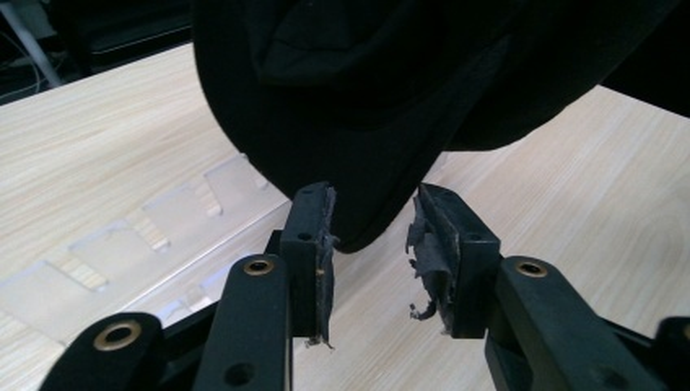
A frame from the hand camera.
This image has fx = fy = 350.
What's the depth to the surface at (x=166, y=251)? Report lengths in cm.
Answer:
22.4 cm
Tell me the distance between the camera and the surface at (x=108, y=173). Report lengths in cm.
Answer:
31.3 cm
Could you estimate how far the surface at (x=61, y=285) is from the camera? Report lengths in cm.
Answer:
18.5 cm
Which is the more distant of the surface at (x=135, y=145) and the surface at (x=602, y=282)?
Answer:
the surface at (x=135, y=145)
Find the distance between the surface at (x=184, y=222) and the camera. Report lengths in cm.
Answer:
22.0 cm
How far does the surface at (x=383, y=307) lie from the point of view of this shot? Report lengths in cm.
Answer:
23.7 cm
